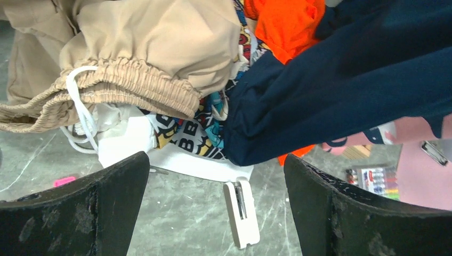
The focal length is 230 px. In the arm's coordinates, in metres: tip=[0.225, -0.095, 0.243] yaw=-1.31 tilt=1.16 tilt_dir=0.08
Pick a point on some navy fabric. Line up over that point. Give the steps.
Navy fabric: at (369, 78)
Where the gripper would land: (164, 171)
Gap right in the image: about 0.139 m
Gap up in the image: about 0.077 m
Image right, in the arm's axes = (cos(yaw), sin(yaw)) = (cos(-1.31), sin(-1.31)) = (0.258, -0.966)
Image up, in the arm's axes = (-sin(yaw), cos(yaw)) = (0.966, 0.258)
Move = gap right * image right + gap up * image up = 0.139 * (0.258, -0.966) + 0.077 * (0.966, 0.258) = (0.110, -0.114) m
New position = tip + move = (0.225, -0.095) + (0.110, -0.114) = (0.335, -0.209) m
Length of the move = sqrt(0.110^2 + (-0.114)^2) = 0.158 m
Lined up already (within 0.02 m)? 0.158 >= 0.02, so no
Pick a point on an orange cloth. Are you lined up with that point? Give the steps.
Orange cloth: at (288, 18)
Where the gripper would land: (164, 171)
Gap right in the image: about 0.179 m
Gap up in the image: about 0.267 m
Image right, in the arm's axes = (cos(yaw), sin(yaw)) = (cos(-1.31), sin(-1.31)) = (0.258, -0.966)
Image up, in the arm's axes = (-sin(yaw), cos(yaw)) = (0.966, 0.258)
Move = gap right * image right + gap up * image up = 0.179 * (0.258, -0.966) + 0.267 * (0.966, 0.258) = (0.304, -0.104) m
New position = tip + move = (0.225, -0.095) + (0.304, -0.104) = (0.529, -0.199) m
Length of the move = sqrt(0.304^2 + (-0.104)^2) = 0.321 m
Lined up (within 0.02 m)? 0.321 >= 0.02, so no
